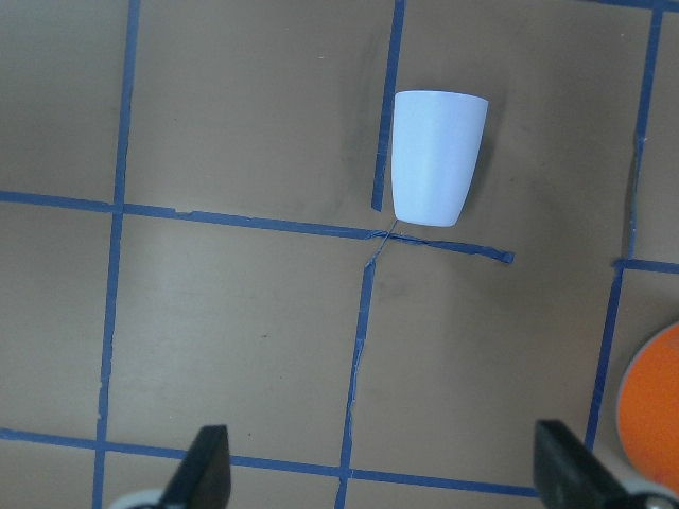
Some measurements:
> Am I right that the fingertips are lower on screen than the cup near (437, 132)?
Yes.
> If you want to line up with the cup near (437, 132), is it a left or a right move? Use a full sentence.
To bring the tool in line with the cup near (437, 132), nudge it right.
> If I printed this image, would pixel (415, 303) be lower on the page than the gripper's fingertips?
No.
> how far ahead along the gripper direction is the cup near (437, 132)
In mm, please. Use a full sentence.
The approach depth from the fingertips to the cup near (437, 132) is about 245 mm.
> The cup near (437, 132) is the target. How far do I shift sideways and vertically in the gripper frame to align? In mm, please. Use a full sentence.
Aligning the claw with the cup near (437, 132) in gripper coordinates takes 62 mm right and 131 mm up.
